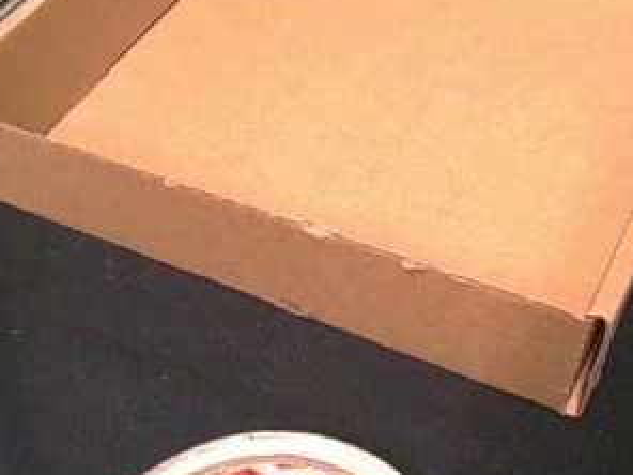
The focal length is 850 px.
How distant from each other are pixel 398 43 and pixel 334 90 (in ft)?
0.109

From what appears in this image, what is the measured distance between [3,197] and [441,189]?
0.137 meters

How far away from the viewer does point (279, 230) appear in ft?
0.680

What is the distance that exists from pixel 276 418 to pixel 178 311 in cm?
4.6

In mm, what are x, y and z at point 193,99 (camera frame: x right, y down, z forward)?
(-42, -46, 298)

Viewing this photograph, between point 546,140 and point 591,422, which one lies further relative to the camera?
point 546,140

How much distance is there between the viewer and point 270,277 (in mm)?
225

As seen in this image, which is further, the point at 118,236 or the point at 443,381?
the point at 118,236

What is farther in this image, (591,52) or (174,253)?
(591,52)

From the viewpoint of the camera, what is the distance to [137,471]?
20.4cm

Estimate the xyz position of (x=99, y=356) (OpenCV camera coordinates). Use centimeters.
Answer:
(-5.9, 3.3, 22.9)

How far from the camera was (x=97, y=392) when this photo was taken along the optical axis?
221mm

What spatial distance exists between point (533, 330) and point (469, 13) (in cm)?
16.6

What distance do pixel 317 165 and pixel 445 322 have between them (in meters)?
0.087

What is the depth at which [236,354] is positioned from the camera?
22.5 cm

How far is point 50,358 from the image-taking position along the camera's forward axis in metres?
0.230

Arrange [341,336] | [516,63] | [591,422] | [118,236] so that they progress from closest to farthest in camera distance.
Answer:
[591,422]
[341,336]
[118,236]
[516,63]

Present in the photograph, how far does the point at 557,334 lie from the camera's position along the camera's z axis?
0.183 metres

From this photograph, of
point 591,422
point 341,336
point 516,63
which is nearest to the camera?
point 591,422

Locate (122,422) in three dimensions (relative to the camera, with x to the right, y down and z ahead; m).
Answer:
(-0.050, 0.048, 0.214)

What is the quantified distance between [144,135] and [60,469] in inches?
4.81

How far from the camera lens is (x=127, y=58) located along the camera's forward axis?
31.7cm

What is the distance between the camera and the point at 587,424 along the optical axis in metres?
0.201
